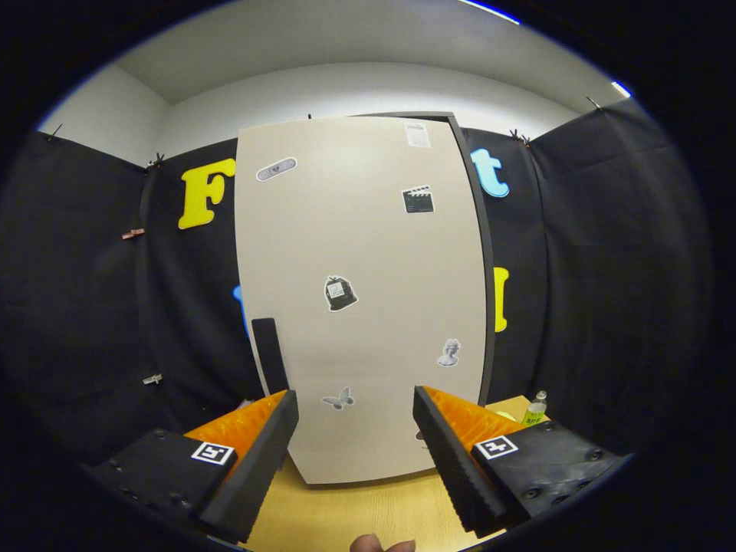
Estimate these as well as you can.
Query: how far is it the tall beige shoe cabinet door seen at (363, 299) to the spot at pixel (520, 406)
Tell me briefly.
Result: Looks like 97.0 cm.
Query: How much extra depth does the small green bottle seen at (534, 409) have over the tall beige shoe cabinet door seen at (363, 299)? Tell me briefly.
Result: Close to 19.2 cm.
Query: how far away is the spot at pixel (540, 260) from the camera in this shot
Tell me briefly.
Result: Close to 104.2 cm.
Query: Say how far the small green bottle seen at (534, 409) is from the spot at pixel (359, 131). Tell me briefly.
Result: Around 91.5 cm.
